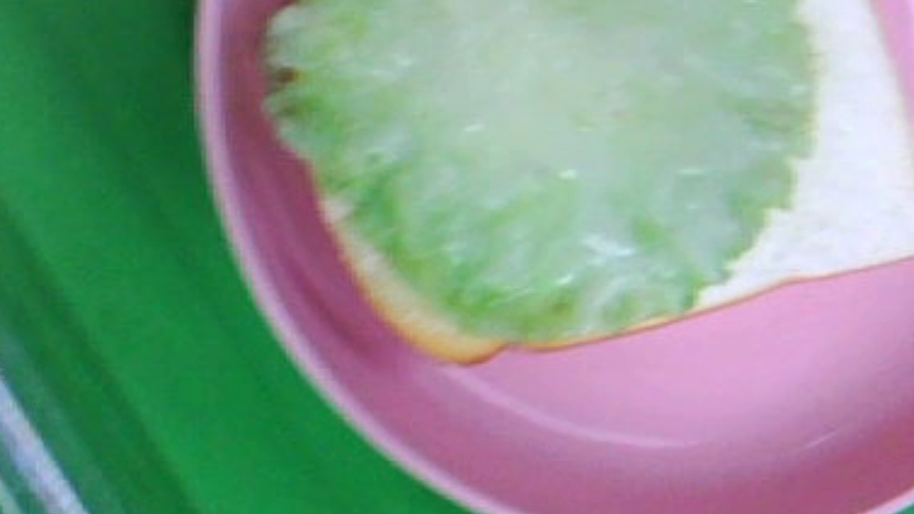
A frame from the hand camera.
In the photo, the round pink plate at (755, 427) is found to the right of the gripper.
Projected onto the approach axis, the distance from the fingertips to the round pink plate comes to 14.3 centimeters.
